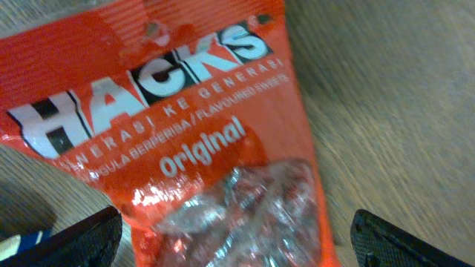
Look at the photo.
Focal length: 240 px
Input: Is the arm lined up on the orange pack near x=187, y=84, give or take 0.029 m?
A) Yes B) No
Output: B
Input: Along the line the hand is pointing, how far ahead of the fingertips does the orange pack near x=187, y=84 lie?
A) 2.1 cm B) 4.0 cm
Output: B
